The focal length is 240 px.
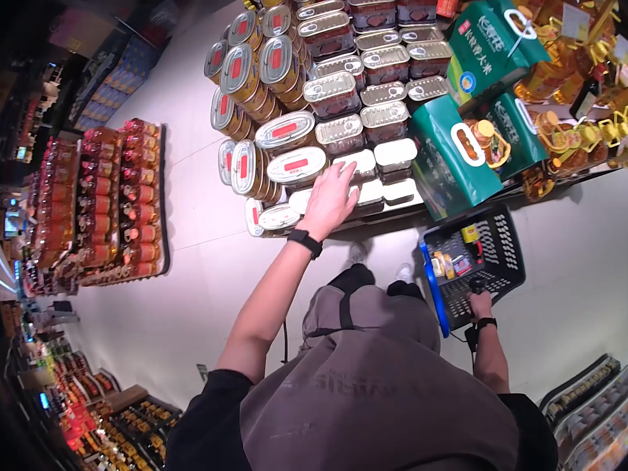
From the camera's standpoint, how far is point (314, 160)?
544mm

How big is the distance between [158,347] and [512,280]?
306.6cm

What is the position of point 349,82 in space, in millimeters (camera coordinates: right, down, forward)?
(61, -278, 373)

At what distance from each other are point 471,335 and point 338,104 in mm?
660

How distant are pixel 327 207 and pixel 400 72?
333 millimetres

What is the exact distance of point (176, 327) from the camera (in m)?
1.91

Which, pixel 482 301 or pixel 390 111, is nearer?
pixel 390 111

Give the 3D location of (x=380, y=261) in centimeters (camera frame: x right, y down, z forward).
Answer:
(38.8, 15.2, 137.0)

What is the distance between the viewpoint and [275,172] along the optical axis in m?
0.56

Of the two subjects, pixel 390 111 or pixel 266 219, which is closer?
pixel 390 111

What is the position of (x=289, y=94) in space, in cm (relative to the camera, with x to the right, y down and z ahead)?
(-5.5, -28.7, 43.3)

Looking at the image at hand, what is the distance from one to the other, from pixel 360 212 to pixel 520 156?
0.52 meters

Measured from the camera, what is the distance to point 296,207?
628mm

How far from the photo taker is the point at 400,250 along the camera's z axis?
4.417 ft

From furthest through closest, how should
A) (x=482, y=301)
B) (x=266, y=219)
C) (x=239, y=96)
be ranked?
(x=266, y=219)
(x=482, y=301)
(x=239, y=96)

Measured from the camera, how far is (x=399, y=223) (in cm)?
134.5

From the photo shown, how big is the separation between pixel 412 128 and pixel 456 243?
1004mm

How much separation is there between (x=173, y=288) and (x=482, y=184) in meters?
2.27

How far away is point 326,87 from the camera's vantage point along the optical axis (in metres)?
0.39

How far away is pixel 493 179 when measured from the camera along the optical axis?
38.8 centimetres

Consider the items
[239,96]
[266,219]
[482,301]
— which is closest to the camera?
[239,96]

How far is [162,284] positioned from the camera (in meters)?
1.91
